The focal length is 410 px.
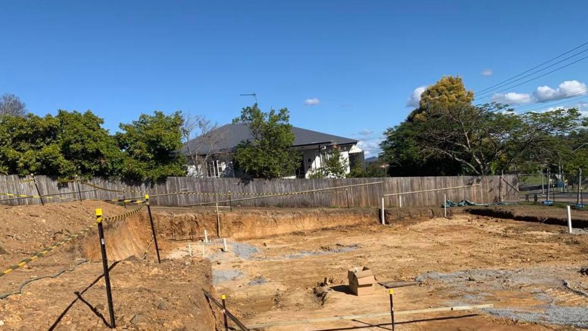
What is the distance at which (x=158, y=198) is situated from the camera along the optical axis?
24.6 meters

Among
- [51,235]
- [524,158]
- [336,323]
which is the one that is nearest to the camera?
[336,323]

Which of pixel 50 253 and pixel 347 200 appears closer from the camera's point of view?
pixel 50 253

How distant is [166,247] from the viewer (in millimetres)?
18480

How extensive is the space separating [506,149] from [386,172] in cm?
947

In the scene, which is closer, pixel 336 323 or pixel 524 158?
pixel 336 323

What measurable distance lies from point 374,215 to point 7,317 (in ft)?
67.1

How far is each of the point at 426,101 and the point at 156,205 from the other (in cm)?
2639

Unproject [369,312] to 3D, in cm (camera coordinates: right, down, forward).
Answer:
(170, 330, 927)

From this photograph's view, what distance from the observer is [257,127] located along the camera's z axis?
27122 millimetres

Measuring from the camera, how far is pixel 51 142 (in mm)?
22485

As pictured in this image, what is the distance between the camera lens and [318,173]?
29855mm

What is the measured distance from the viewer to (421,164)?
3259cm

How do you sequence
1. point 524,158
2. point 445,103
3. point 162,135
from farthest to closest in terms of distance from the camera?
1. point 445,103
2. point 524,158
3. point 162,135

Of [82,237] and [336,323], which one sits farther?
[82,237]

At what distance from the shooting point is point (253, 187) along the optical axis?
25.6 meters

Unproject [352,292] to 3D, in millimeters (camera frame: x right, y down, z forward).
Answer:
(1525, 3301, 10693)

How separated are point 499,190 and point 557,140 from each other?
4.72 metres

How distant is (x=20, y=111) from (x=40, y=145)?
709 inches

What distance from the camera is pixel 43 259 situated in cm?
899

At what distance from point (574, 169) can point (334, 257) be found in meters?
26.1

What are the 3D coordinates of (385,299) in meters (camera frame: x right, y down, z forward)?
(2.24, 3.30, 10.10)

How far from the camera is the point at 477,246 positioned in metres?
16.0
